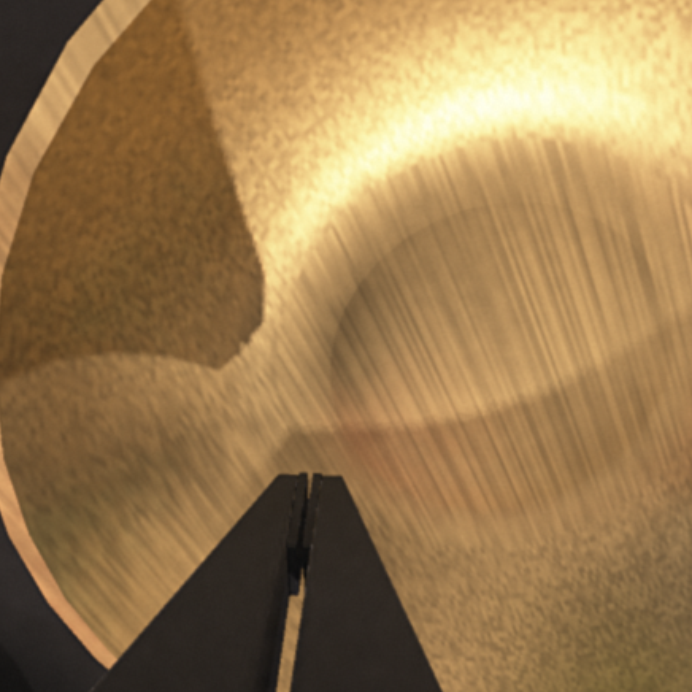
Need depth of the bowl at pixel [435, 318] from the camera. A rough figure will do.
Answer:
12 centimetres
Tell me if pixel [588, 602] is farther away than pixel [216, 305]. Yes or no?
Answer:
Yes
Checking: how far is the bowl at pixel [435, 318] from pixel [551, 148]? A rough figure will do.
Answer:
4 centimetres
